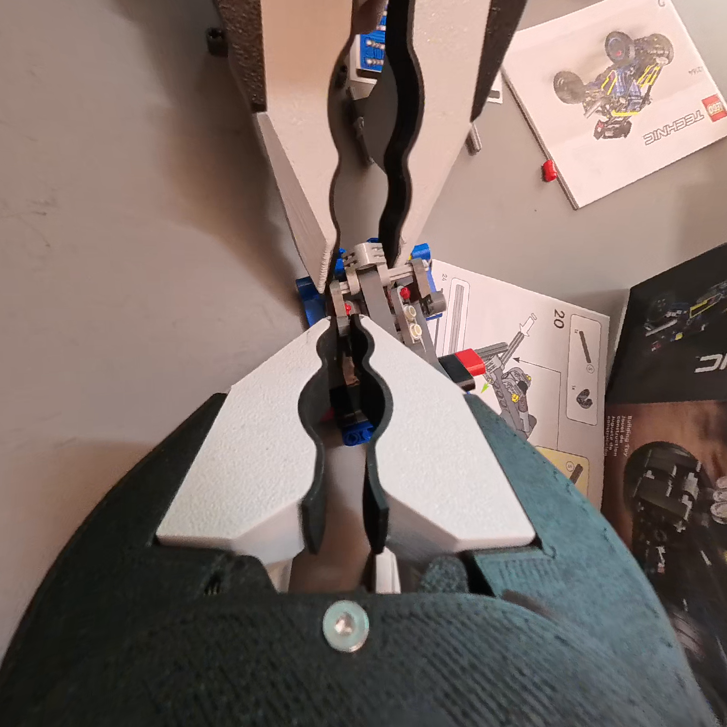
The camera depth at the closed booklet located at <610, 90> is 0.23 metres.
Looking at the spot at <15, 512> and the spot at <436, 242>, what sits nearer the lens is the spot at <15, 512>.
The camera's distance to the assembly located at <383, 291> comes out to 0.16 metres.
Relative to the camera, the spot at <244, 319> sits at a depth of 0.17 metres.
